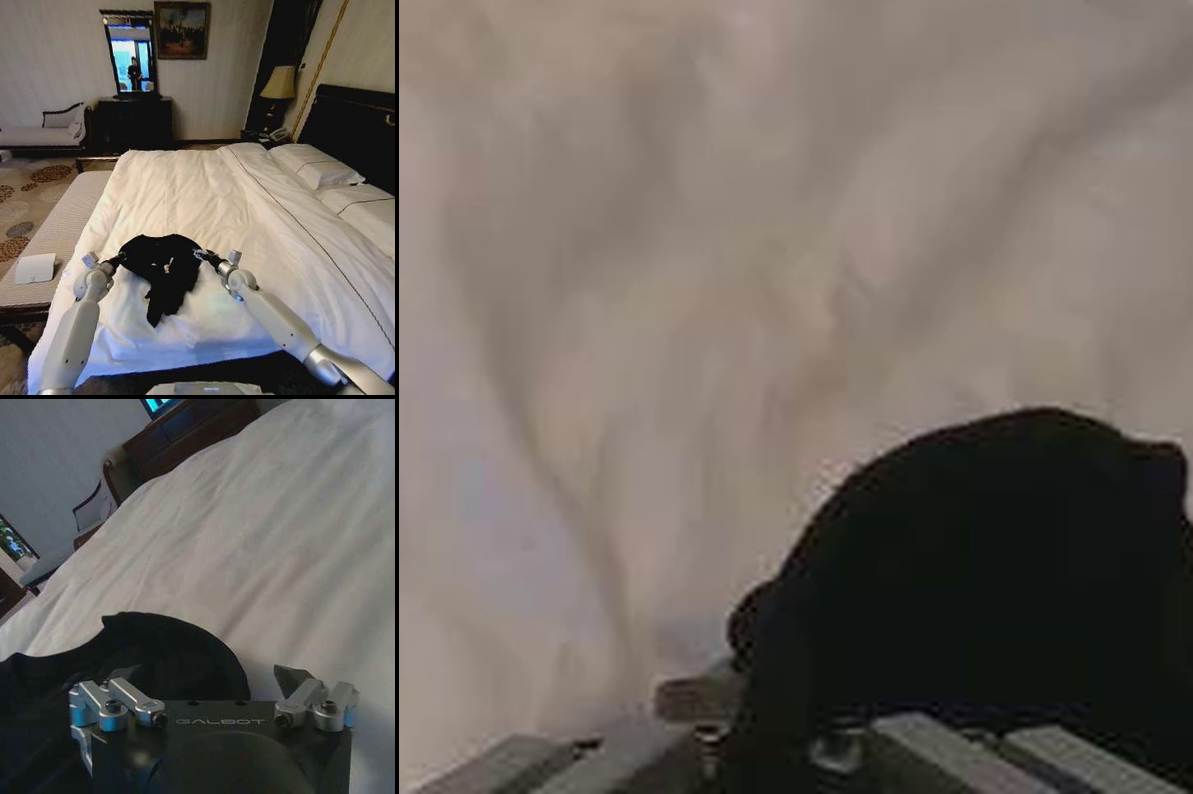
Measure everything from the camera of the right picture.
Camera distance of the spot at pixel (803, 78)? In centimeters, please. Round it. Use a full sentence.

Along the camera's viewing axis, the spot at pixel (803, 78) is 43 cm out.

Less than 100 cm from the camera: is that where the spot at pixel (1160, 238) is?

Yes.

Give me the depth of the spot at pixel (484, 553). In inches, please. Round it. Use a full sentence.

Relative to the camera, the spot at pixel (484, 553) sits at a depth of 10 in.

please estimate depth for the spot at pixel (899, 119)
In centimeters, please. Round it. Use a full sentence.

In this image, the depth of the spot at pixel (899, 119) is roughly 45 cm.

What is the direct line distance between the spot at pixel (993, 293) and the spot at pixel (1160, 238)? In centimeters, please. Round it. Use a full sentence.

A string stretched from the spot at pixel (993, 293) to the spot at pixel (1160, 238) would measure 10 cm.

